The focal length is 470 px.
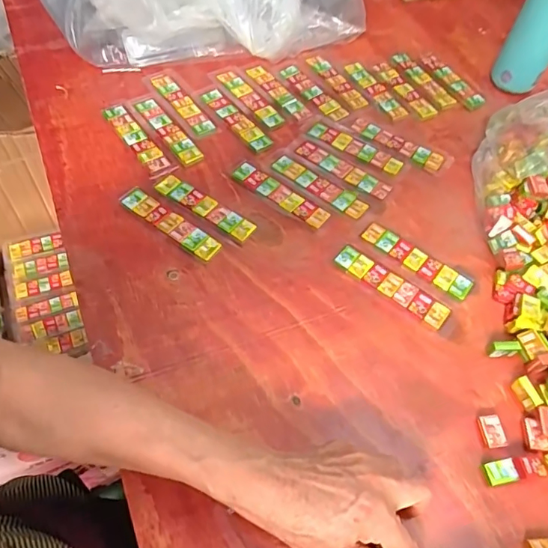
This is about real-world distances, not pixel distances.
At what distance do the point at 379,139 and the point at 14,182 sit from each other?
535mm

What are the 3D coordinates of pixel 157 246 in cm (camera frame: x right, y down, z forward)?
(-11.7, -2.7, 47.4)

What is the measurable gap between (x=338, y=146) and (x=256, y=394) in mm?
320

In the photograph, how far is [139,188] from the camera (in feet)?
1.660

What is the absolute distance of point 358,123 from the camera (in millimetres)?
590

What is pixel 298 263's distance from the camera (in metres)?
0.476

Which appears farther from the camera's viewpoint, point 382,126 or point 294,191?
point 382,126

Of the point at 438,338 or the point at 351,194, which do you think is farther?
the point at 351,194

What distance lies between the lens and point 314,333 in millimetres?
435

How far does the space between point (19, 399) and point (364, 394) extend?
265mm

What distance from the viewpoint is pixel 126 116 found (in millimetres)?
562

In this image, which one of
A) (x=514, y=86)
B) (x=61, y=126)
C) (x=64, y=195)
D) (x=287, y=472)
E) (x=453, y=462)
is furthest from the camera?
(x=514, y=86)

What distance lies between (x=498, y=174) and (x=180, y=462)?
45.2 cm

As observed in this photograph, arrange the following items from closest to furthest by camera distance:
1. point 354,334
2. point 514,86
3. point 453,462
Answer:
point 453,462, point 354,334, point 514,86

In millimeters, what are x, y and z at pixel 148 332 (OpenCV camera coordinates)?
(-112, 52, 423)

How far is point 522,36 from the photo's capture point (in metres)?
0.604

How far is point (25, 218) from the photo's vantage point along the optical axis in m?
0.771

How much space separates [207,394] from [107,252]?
184 millimetres

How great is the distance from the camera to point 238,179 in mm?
530

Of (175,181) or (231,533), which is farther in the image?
(175,181)

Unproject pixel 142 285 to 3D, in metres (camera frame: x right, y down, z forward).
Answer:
(-0.125, 0.011, 0.448)

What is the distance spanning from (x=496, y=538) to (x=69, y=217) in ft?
1.575

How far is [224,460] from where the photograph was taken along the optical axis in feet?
1.011
